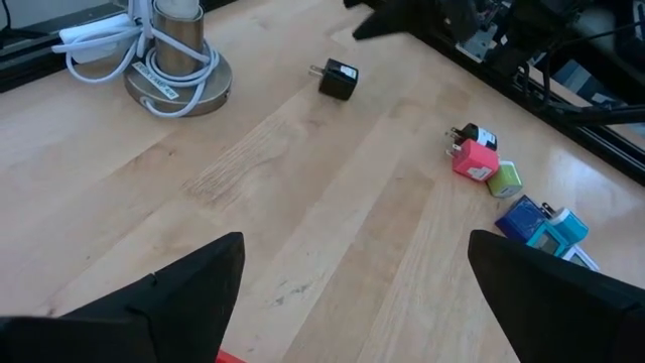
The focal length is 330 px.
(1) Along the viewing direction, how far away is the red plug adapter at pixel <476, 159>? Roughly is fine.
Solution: 15 inches
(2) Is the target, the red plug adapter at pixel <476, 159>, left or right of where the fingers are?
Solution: Right
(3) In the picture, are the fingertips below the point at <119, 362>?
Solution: No
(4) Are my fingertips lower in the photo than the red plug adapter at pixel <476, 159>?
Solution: Yes
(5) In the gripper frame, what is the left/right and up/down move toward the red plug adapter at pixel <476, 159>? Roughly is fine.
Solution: 6 inches to the right / 2 inches down
